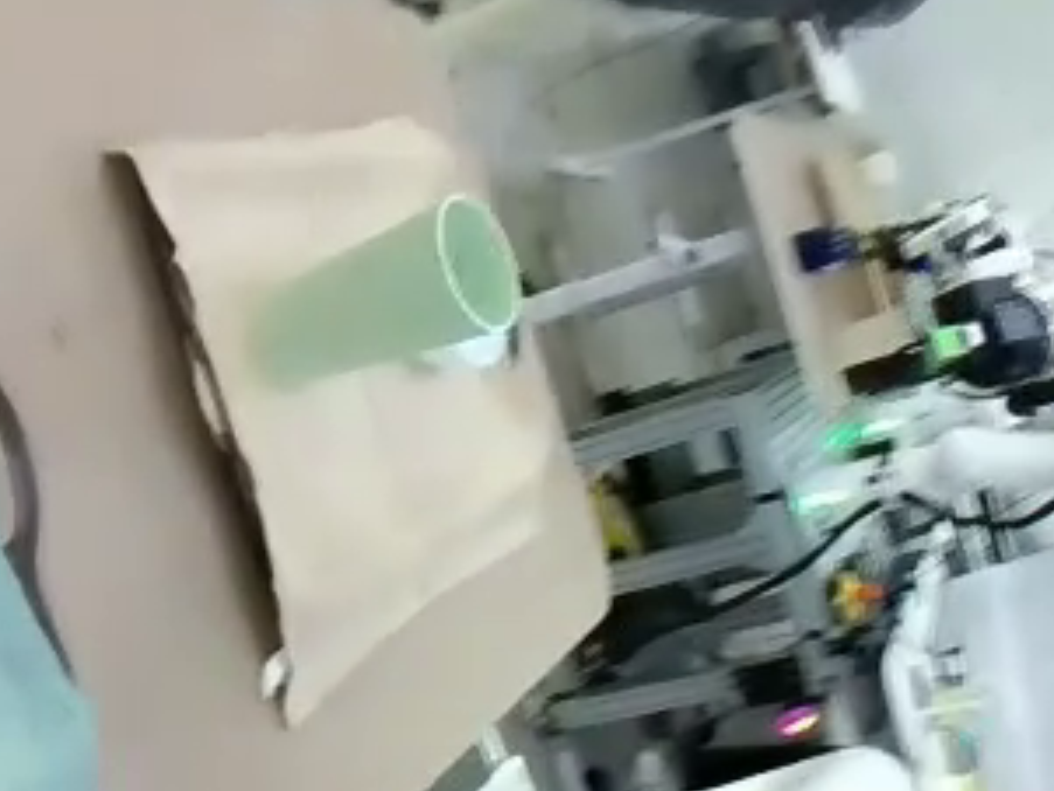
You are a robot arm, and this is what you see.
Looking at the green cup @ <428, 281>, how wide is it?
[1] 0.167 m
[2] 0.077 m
2
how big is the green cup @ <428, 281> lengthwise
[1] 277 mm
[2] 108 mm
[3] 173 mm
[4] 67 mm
3
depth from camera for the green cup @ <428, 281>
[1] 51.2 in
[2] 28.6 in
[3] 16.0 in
2
